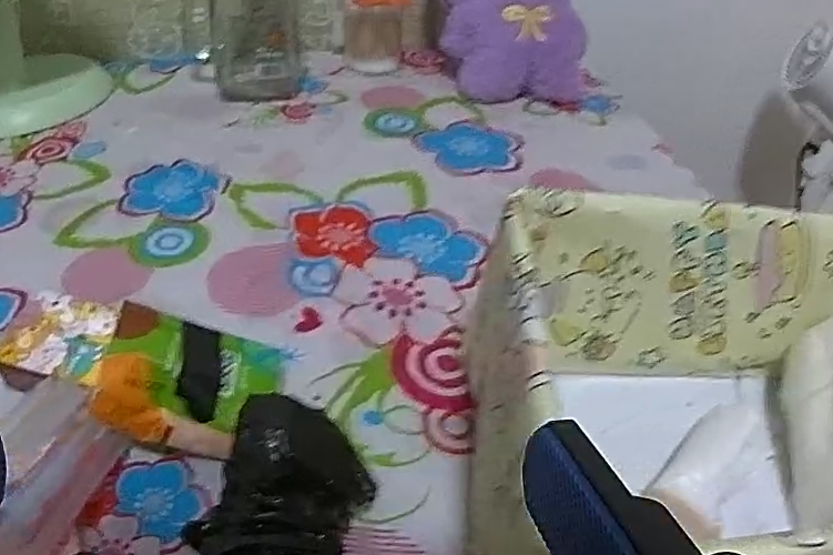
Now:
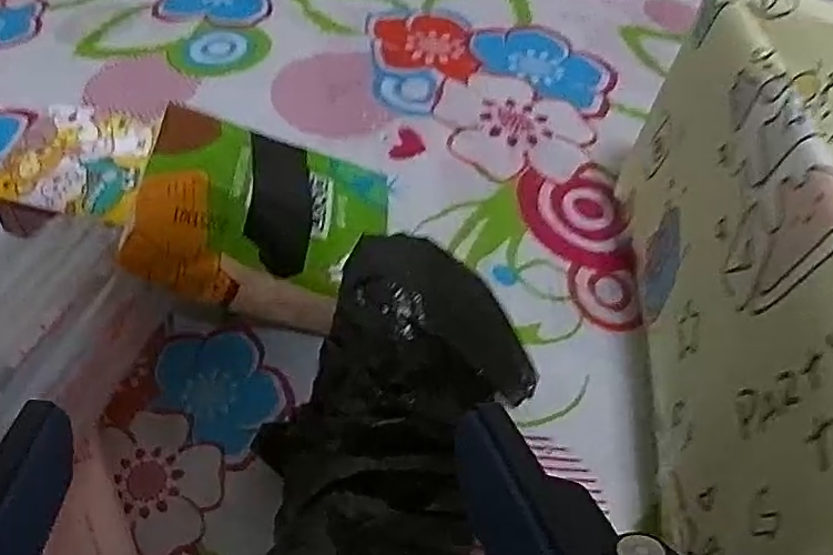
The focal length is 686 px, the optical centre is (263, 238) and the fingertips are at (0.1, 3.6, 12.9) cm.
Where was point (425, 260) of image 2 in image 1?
[288, 410]
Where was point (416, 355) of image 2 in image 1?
[277, 471]
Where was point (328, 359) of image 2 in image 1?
[228, 476]
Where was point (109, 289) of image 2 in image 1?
[84, 430]
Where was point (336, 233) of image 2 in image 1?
[238, 392]
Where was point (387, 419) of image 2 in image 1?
[263, 512]
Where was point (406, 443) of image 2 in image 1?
[275, 527]
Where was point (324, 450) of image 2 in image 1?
[224, 533]
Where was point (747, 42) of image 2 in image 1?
[512, 248]
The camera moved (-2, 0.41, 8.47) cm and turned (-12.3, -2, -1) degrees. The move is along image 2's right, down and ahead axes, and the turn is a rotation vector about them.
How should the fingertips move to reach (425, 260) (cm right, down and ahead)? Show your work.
Same point in image 1: (288, 410)
Lens distortion: small
With the camera's turn undone = (288, 410) rotated by (12.3, 2, 1) degrees = (309, 260)
Disparity in x = 309 - 425 = -116 px
Pixels from centre = 309 - 263 = 46 px
Depth = (focal length * move right - pixels from centre * move ahead) / disparity = (686 * (-2) - 46 * 8.47) / (-116) = (-1372 - 389.62) / (-116) = -1761.62 / (-116) = 15.2 cm
Right of the camera = (x - centre x) * depth / focal length = (425 - 263) * 15.2 / 686 = 3.6 cm
Down from the camera = (y - centre y) * depth / focal length = (260 - 238) * 15.2 / 686 = 0.5 cm
Offset = (right, down, depth) - fingertips = (3.6, 0.5, 15.2) - (0.1, 3.6, 12.9) = (3.5, -3.1, 2.3) cm
Between the fingers? no
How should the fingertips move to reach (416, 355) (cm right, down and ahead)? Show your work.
Same point in image 1: (277, 471)
Lens distortion: small
With the camera's turn undone = (277, 471) rotated by (12.3, 2, 1) degrees = (297, 316)
Disparity in x = 297 - 416 = -119 px
Pixels from centre = 297 - 263 = 34 px
Depth = (focal length * move right - pixels from centre * move ahead) / disparity = (686 * (-2) - 34 * 8.47) / (-119) = (-1372 - 287.98) / (-119) = -1659.98 / (-119) = 13.9 cm
Right of the camera = (x - centre x) * depth / focal length = (416 - 263) * 13.9 / 686 = 3.1 cm
Down from the camera = (y - centre y) * depth / focal length = (355 - 238) * 13.9 / 686 = 2.4 cm
Offset = (right, down, depth) - fingertips = (3.1, 2.4, 13.9) - (0.1, 3.6, 12.9) = (3.0, -1.2, 1.0) cm
Between the fingers? maybe
